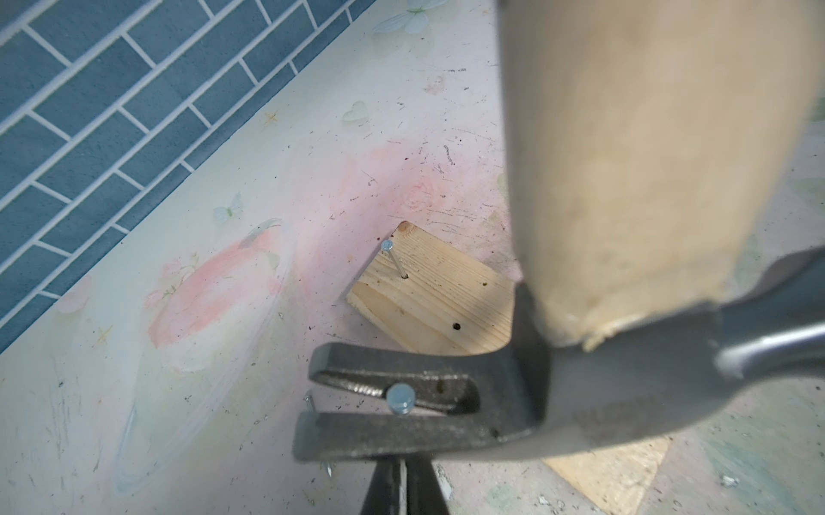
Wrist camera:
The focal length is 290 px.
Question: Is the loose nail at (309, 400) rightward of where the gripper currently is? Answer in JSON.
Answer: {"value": false}

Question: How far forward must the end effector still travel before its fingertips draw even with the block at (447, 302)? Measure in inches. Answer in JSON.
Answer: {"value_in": 4.2}

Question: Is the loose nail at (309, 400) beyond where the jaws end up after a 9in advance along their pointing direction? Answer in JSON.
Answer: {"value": false}

